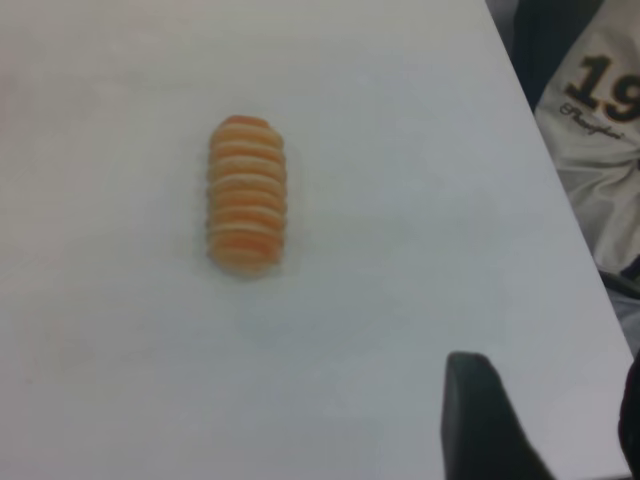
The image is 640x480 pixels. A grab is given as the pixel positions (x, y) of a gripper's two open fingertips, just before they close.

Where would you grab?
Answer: [[195, 199], [297, 198]]

